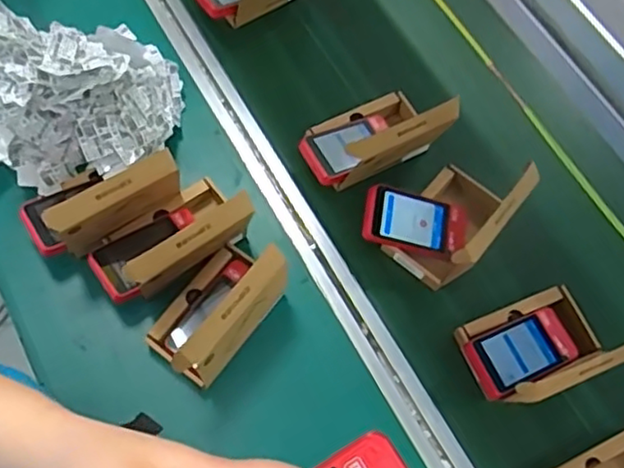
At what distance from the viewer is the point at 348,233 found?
2.509ft

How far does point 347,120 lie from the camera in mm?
793

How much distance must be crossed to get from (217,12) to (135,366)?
44.9 centimetres

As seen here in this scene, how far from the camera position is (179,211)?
0.713 metres

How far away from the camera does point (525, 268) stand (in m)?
0.744

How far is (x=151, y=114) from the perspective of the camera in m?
0.697

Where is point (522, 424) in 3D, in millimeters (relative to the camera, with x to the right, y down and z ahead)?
(225, 204, 690)

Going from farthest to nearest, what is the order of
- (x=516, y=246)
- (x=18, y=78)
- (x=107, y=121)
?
(x=516, y=246) > (x=107, y=121) > (x=18, y=78)

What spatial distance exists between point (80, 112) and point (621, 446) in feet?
2.179

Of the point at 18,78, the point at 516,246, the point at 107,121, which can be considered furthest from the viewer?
the point at 516,246

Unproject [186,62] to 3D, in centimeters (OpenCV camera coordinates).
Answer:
(-16.1, -22.0, 83.1)

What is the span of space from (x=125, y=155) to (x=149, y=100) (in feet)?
0.223

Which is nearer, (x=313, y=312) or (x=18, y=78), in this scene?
(x=18, y=78)

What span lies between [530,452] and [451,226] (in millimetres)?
258

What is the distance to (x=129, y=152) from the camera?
675 millimetres

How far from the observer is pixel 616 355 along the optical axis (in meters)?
0.615

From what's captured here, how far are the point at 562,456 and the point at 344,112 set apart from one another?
0.458m

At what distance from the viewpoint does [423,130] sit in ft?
2.289

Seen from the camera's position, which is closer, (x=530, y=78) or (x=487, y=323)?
(x=487, y=323)

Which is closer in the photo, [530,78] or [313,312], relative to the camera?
[313,312]

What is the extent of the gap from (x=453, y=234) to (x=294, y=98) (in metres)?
0.247

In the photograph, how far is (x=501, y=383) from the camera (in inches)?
26.40

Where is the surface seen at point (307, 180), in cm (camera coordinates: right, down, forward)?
(-0.5, -6.4, 77.0)
